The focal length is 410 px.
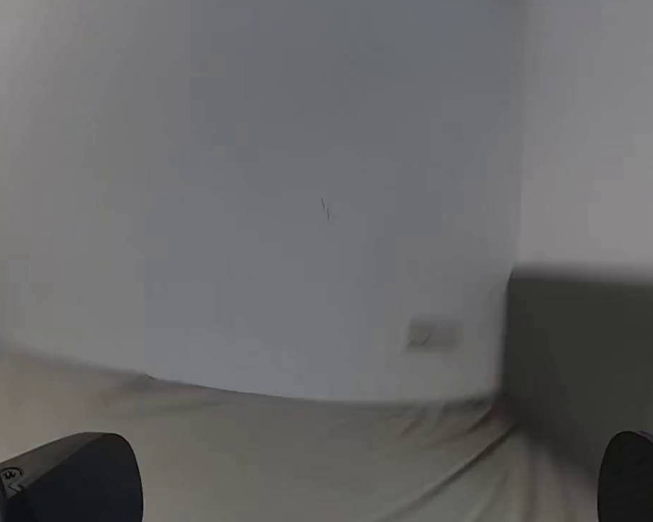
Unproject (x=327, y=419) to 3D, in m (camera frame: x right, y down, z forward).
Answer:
(-0.004, 0.463, 1.130)

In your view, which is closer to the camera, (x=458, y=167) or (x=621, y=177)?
(x=621, y=177)

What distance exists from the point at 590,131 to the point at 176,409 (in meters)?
1.407

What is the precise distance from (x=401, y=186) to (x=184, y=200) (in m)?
0.746

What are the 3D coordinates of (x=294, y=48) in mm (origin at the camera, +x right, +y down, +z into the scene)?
(-131, -757, 1321)

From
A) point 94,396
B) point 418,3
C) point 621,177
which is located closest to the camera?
point 621,177

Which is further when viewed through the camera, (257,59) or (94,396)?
(257,59)

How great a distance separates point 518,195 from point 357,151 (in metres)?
0.580

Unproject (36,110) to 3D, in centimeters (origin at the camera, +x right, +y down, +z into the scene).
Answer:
(-121.9, -59.0, 133.0)

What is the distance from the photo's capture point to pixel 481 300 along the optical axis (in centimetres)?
133.5

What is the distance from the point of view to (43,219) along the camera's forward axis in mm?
1345

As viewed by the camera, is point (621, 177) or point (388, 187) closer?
point (621, 177)

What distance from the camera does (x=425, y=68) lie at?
4.324ft

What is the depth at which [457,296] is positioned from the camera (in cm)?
133.7

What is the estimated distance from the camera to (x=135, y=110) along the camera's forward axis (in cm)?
133.0

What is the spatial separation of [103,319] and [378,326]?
3.270ft

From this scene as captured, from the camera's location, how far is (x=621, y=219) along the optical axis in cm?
73.6

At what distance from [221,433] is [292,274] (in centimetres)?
55.8

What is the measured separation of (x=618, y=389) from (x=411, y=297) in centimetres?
76.8

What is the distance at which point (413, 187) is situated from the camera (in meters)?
1.329

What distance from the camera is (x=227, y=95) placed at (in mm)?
1327

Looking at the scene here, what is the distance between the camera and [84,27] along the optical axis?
1318 mm

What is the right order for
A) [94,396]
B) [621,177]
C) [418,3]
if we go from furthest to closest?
[418,3]
[94,396]
[621,177]
